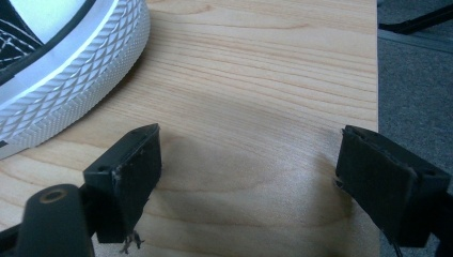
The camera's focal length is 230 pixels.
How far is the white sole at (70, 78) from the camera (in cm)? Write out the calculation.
Physical span: about 2.9 cm
Endpoints: (48, 53), (95, 105)
Span in the image = sqrt((95 - 48)^2 + (105 - 53)^2) = 70 px
Distance = focal length * physical span / span in the image = 230 * 2.9 / 70 = 9.5 cm
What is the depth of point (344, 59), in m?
0.136
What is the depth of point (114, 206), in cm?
6.3
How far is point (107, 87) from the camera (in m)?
0.111
